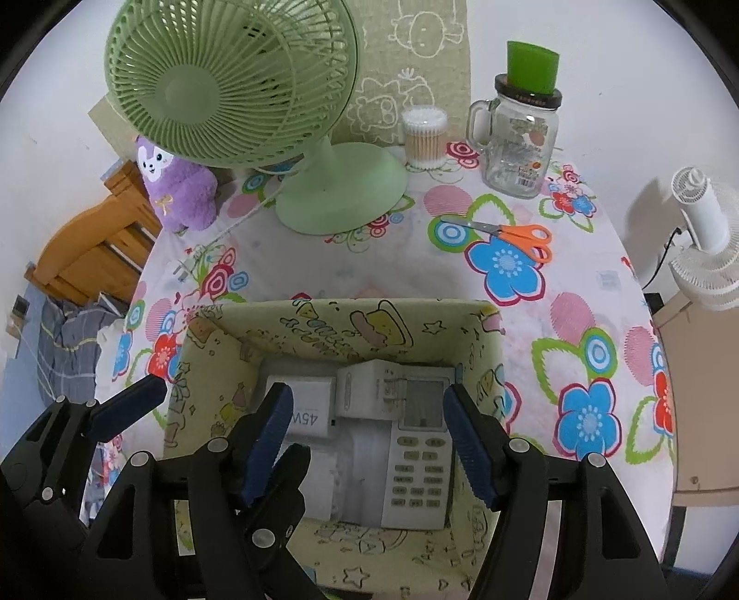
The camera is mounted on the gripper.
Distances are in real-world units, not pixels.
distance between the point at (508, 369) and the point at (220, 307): 22.6 cm.
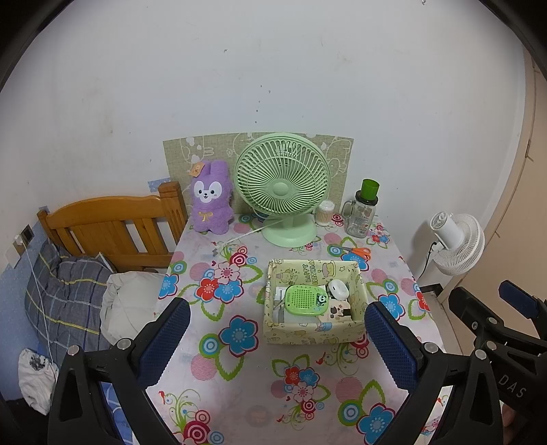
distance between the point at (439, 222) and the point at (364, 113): 51.8 cm.
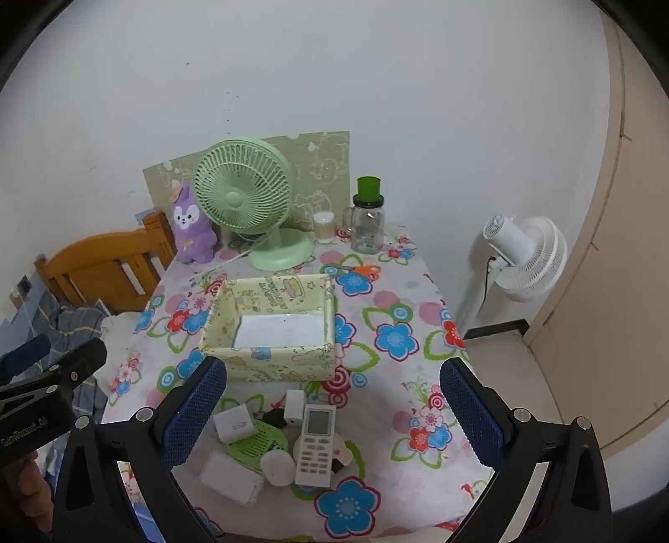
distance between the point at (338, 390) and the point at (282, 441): 12.0 cm.
